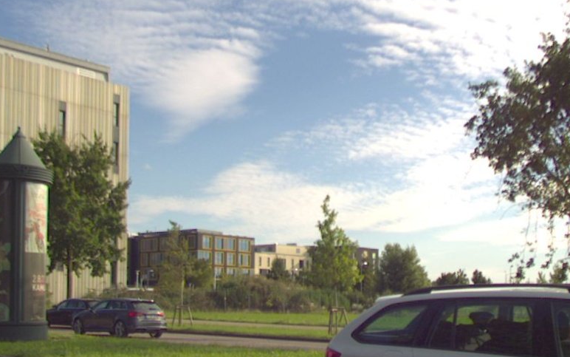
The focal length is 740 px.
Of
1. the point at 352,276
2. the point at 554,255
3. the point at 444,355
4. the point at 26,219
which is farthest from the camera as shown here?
the point at 352,276

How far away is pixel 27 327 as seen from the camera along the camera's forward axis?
18.1m

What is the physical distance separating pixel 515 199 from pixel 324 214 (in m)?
7.39

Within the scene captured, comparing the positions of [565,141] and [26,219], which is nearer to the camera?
[26,219]

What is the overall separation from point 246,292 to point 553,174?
2116 inches

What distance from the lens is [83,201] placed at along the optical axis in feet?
137

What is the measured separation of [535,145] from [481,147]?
1761 mm

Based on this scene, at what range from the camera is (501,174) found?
2553 centimetres

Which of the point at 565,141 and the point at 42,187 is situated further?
the point at 565,141

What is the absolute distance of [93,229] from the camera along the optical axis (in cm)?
4040

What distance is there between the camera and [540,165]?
24013 millimetres

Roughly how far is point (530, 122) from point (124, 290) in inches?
2477

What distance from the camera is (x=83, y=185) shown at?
135 feet

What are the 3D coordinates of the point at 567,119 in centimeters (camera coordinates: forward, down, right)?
(2273, -170, 858)

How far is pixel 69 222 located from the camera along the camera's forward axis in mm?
40878

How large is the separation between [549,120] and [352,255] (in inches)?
379

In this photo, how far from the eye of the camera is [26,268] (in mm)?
18393

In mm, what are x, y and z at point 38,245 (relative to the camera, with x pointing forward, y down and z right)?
(18658, 1657, -6261)

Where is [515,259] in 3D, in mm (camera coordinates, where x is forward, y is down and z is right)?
(23939, 2592, 7560)

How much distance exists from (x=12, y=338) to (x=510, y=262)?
15.3m

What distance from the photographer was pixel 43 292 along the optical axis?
18.7m

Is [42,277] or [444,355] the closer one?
[444,355]

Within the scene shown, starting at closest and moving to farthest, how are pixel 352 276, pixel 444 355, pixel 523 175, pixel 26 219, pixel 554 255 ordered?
1. pixel 444 355
2. pixel 26 219
3. pixel 523 175
4. pixel 554 255
5. pixel 352 276
